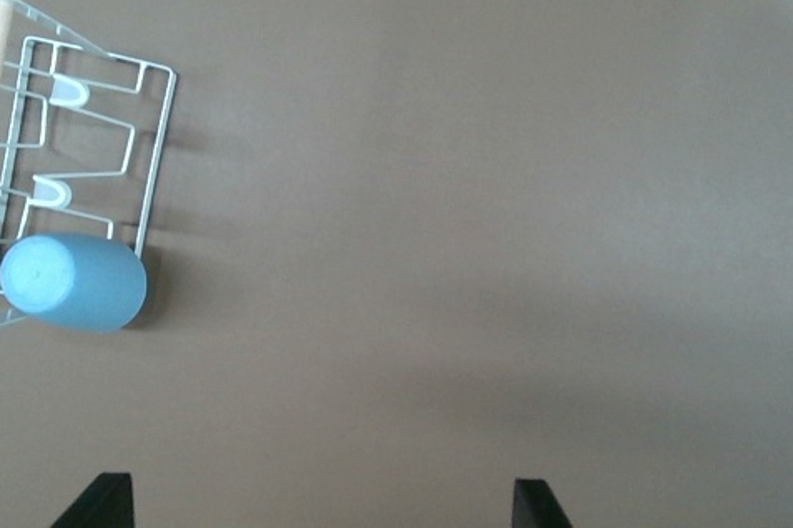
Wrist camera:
distance from camera to the cup - 44 cm
the cup width (real) - 7 cm
